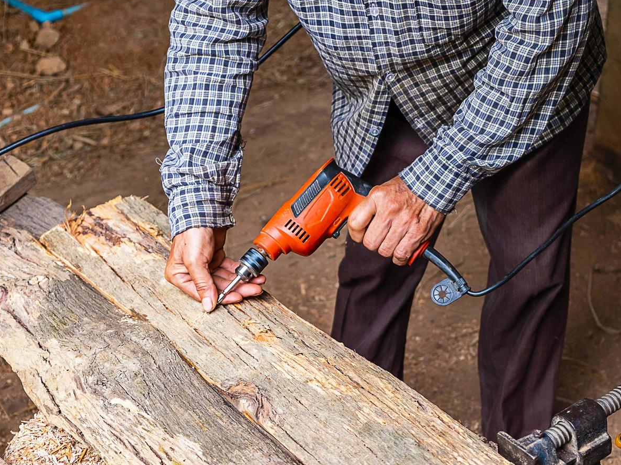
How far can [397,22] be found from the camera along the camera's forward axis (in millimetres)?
1613

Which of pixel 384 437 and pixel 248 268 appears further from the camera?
pixel 248 268

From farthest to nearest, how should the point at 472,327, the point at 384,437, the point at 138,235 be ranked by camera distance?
the point at 472,327, the point at 138,235, the point at 384,437

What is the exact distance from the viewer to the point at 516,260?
6.35 ft

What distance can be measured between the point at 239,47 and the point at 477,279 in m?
1.86

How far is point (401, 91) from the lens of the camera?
1770mm

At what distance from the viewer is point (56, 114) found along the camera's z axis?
4.61 meters

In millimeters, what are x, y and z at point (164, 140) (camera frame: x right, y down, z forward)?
(-911, -578, 4471)

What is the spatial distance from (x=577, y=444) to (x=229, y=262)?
0.91 meters

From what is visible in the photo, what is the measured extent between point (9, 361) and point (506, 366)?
1365 millimetres

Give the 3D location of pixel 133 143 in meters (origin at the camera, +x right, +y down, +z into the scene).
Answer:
(-1.10, -0.56, 4.45)

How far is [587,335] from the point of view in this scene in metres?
2.93

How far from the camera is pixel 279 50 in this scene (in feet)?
17.9

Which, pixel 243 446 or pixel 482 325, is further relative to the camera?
pixel 482 325

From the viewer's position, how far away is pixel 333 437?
1304 millimetres

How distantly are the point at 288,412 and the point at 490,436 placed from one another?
3.60 ft

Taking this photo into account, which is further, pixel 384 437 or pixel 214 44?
pixel 214 44

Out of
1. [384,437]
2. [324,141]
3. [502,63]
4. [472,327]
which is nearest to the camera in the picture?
[384,437]

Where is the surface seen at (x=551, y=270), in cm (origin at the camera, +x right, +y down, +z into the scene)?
(66, 10, 194)

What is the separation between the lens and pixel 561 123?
5.80ft

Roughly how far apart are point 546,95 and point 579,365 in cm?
154

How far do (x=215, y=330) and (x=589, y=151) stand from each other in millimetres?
2957

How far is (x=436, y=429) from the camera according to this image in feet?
4.30
